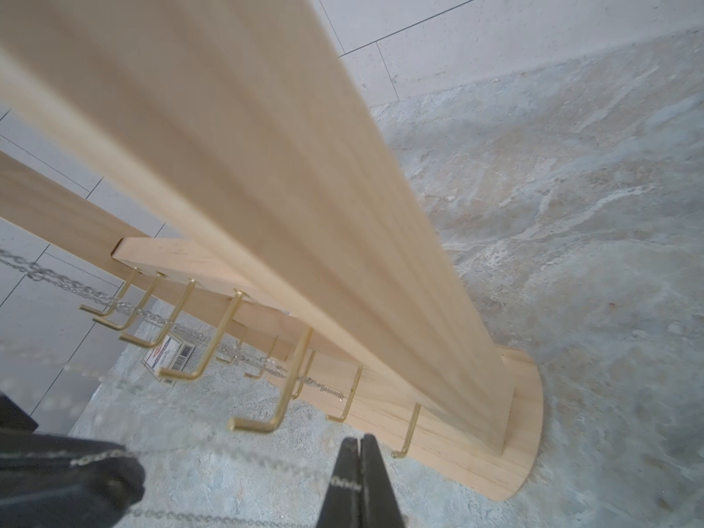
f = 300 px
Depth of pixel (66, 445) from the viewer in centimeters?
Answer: 9.9 cm
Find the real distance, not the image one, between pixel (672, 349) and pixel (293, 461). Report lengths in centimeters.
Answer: 28.5 cm
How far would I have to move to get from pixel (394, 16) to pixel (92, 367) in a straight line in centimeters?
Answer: 78.3 cm
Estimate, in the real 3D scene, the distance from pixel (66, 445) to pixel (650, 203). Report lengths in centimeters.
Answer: 34.7 cm
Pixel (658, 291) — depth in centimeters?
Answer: 18.5 cm
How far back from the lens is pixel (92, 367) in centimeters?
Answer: 59.5 cm
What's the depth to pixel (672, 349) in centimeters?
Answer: 16.8 cm
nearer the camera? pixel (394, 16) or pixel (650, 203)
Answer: Pixel (650, 203)
